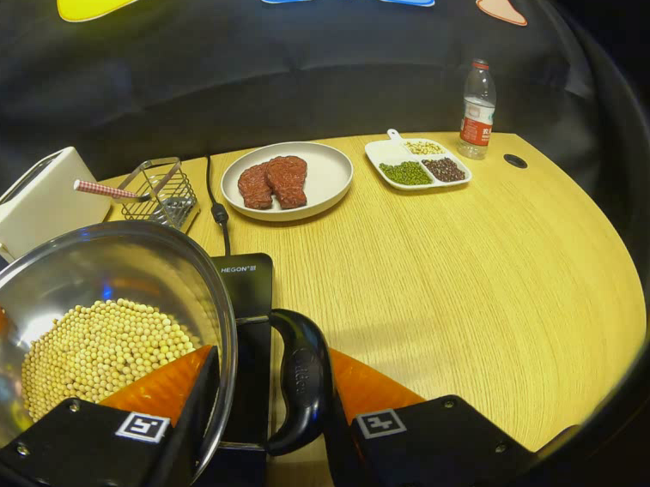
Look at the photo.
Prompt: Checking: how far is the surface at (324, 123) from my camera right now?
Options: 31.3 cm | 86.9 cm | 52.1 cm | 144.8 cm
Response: 52.1 cm

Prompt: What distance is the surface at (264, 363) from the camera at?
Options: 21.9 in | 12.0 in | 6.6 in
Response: 6.6 in

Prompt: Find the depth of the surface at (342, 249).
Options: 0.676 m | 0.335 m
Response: 0.335 m

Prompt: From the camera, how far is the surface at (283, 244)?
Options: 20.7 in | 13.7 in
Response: 13.7 in

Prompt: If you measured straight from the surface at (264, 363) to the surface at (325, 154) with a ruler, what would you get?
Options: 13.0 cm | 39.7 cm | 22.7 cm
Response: 39.7 cm

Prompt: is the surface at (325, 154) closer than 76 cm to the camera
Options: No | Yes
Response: Yes

